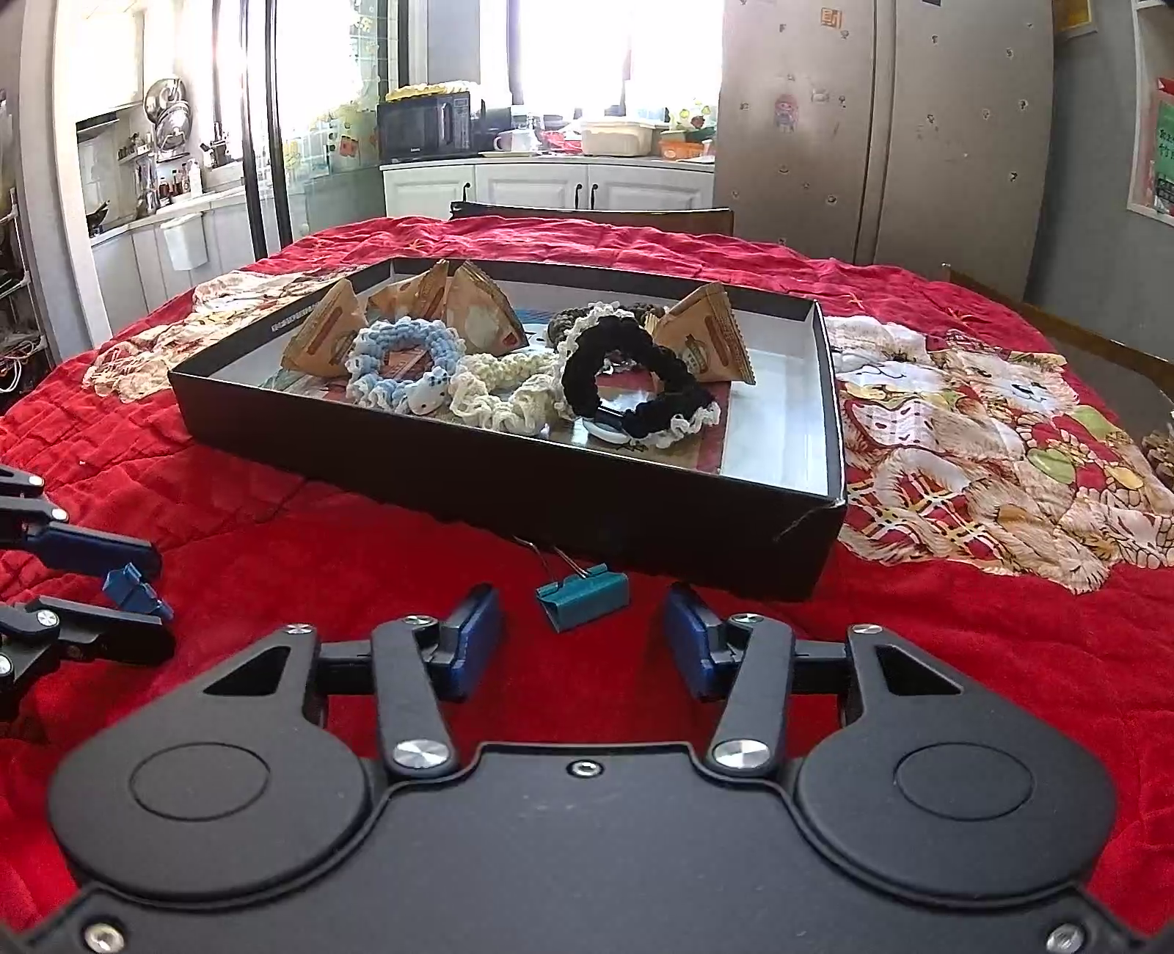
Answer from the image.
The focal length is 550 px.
the blue scrunchie at pixel (422,395) is the destination; in depth from the camera, the teal binder clip at pixel (596,591) goes farther
compared to the blue scrunchie at pixel (422,395), the black scrunchie at pixel (682,395) is more to the right in this shot.
The blue scrunchie at pixel (422,395) is the target; the vertical direction the teal binder clip at pixel (596,591) needs to travel in the image is up.
